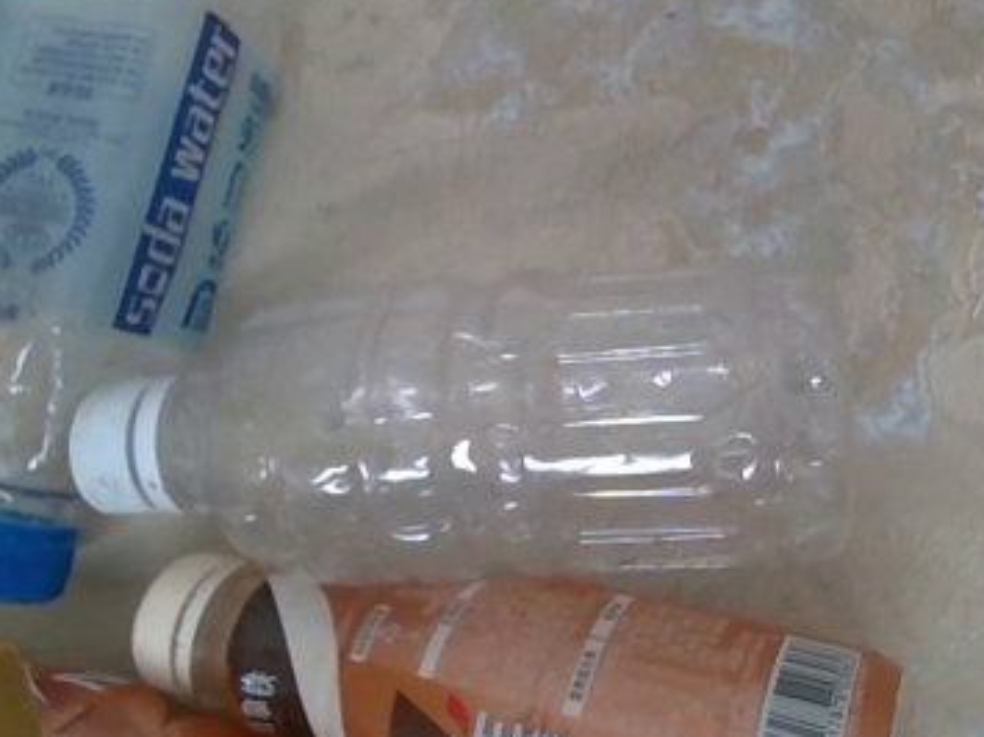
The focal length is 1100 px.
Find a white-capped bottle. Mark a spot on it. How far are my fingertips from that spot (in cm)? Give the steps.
Where the fingertips would meet: pixel (575, 699), depth ≈ 9.4 cm
White-capped bottle: pixel (528, 422), depth ≈ 20.2 cm
Forward = object depth - fingertip depth = 20.2 - 9.4 = 10.8 cm
Right of the fingertips ≈ -0.8 cm
Down from the fingertips ≈ -1.2 cm
Total distance = √(forward² + right² + down²) = √(10.8² + (-0.8)² + (-1.2)²) = 10.9 cm
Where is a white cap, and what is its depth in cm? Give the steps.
Location: (115, 436)
Edges: (120, 384), (125, 514)
Apparent size = √((125 - 120)² + (514 - 384)²) = 130 px
True size ≈ 2.9 cm
Depth = focal length × true size / apparent size = 1100 × 2.9 / 130 = 24.5 cm
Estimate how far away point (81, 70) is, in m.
0.243
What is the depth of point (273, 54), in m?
0.284
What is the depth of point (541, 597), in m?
0.214
